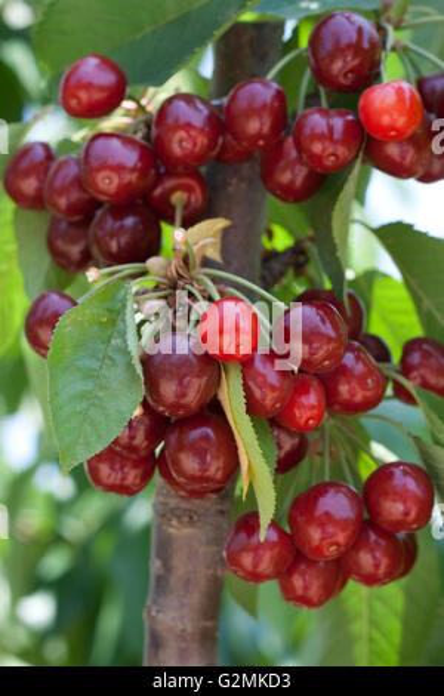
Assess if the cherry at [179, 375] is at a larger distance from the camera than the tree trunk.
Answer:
no
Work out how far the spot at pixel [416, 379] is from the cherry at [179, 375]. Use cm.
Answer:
about 12.2cm
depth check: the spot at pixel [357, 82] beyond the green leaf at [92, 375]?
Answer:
yes
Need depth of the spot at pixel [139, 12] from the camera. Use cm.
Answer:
about 54.6cm
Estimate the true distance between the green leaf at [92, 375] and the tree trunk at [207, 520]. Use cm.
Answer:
about 12.6cm
